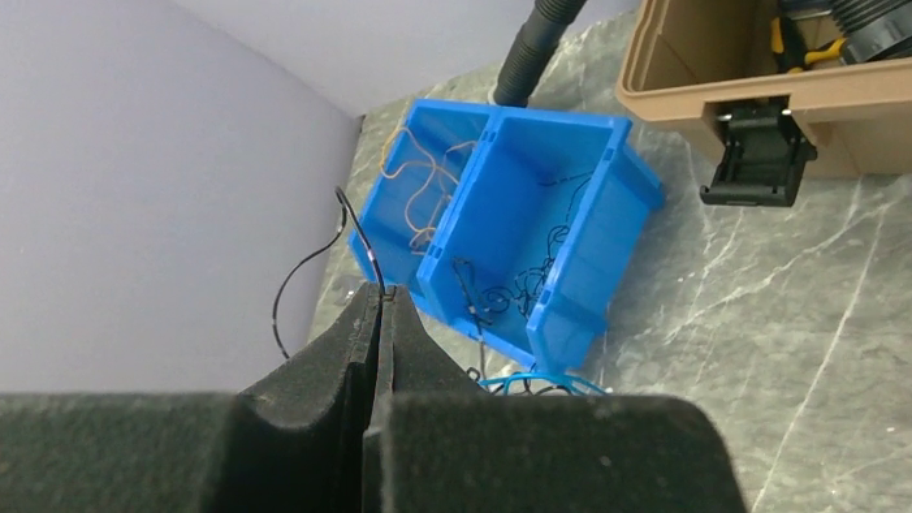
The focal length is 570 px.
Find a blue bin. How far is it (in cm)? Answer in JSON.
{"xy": [557, 198], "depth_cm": 64.4}
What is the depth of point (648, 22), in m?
0.43
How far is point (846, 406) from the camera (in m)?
0.40
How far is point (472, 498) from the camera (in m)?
0.03
